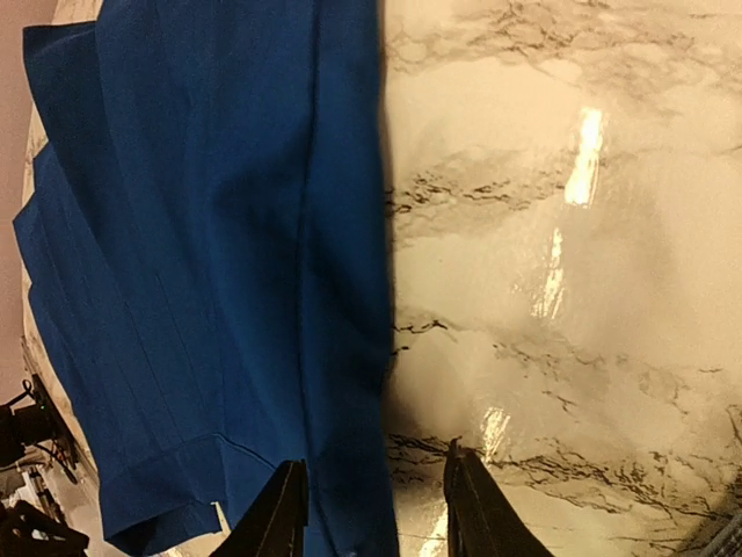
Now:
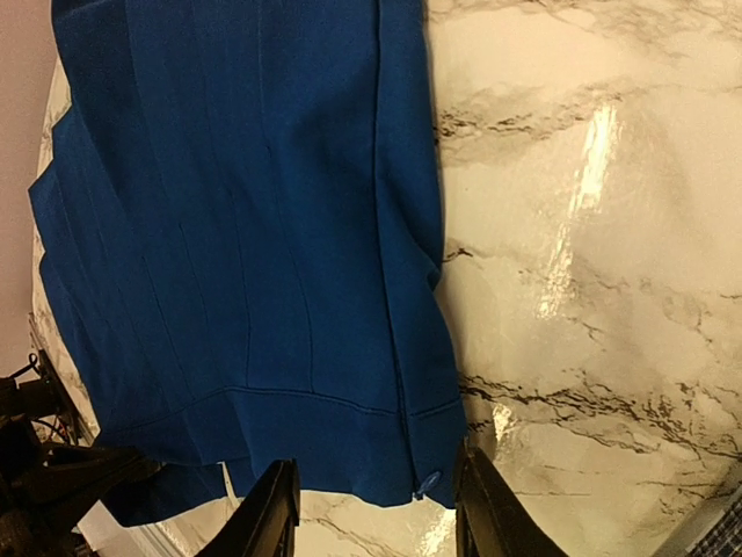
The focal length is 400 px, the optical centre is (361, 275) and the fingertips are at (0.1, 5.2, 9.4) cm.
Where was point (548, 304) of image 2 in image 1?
[523, 378]
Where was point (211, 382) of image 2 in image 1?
[199, 427]
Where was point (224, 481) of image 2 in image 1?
[219, 519]
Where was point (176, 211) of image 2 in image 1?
[153, 259]
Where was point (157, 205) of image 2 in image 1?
[138, 253]
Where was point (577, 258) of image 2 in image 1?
[553, 334]
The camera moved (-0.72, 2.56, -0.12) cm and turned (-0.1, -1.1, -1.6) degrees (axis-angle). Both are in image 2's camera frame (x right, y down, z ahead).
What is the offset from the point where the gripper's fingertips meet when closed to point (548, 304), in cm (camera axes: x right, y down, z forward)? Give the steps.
Match in image 1: (523, 378)
Lens distortion: significant, but it mostly cancels in the depth
With the camera's turn undone = (523, 378) rotated by (0.1, 1.1, 1.6) degrees = (529, 383)
Parallax in y = 383 - 304 = 79 px
Pixels from centre = 383 - 275 = 108 px
Depth = (focal length × move down - pixels from centre × move ahead) / parallax = (400 × 2.56 - 108 × (-0.12)) / 79 = (1024 - (-12.96)) / 79 = 1036.96 / 79 = 13.1 cm
Right of the camera ≈ 6.7 cm
Down from the camera ≈ 1.0 cm
From the fingertips = (right, down, depth) - fingertips = (6.7, 1.0, 13.1) - (0.1, 5.2, 9.4) = (6.6, -4.2, 3.7) cm
Between the fingers? no
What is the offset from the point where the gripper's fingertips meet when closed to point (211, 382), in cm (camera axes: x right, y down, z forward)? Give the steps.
Match in image 1: (199, 427)
Lens distortion: too large to triangulate
Depth ≈ 21.4 cm
Right of the camera ≈ -8.6 cm
Down from the camera ≈ 6.2 cm
From the fingertips = (right, down, depth) - fingertips = (-8.6, 6.2, 21.4) - (0.1, 5.2, 9.4) = (-8.7, 1.0, 12.0) cm
Between the fingers? no
